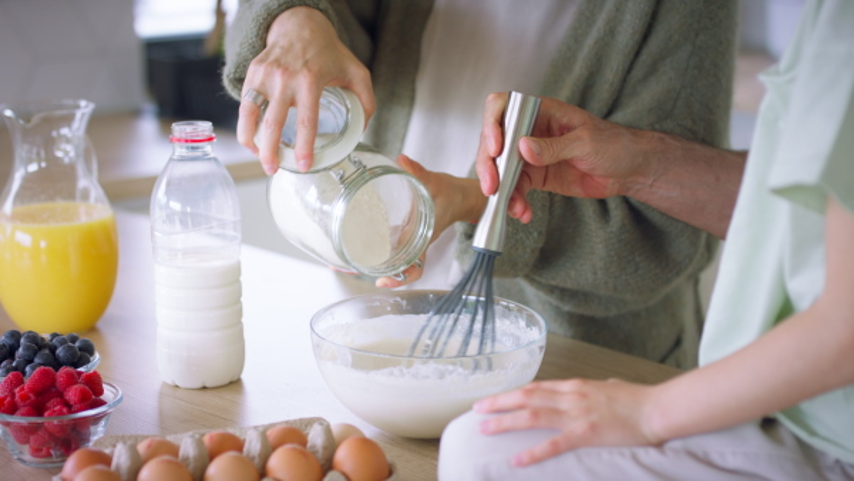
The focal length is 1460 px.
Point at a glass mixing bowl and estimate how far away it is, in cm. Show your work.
Pixel: (417, 382)
Edges: (315, 359), (540, 362)
Span in pixels = √((540 - 315)² + (362 - 359)²) = 225 px
Physical span ≈ 20.0 cm
Distance from the camera = focal length × physical span / span in pixels = 1460 × 20.0 / 225 = 129.8 cm
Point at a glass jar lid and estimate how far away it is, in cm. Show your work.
Pixel: (329, 130)
Edges: (279, 165), (360, 104)
Span in pixels = √((360 - 279)² + (165 - 104)²) = 101 px
Physical span ≈ 9.5 cm
Distance from the camera = focal length × physical span / span in pixels = 1460 × 9.5 / 101 = 137.3 cm
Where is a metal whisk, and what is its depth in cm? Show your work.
Pixel: (488, 245)
Edges: (443, 356), (531, 97)
Span in pixels = √((531 - 443)² + (356 - 97)²) = 274 px
Physical span ≈ 26.2 cm
Distance from the camera = focal length × physical span / span in pixels = 1460 × 26.2 / 274 = 139.6 cm
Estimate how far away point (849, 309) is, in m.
1.055
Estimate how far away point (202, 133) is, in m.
1.393
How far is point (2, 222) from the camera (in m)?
1.569
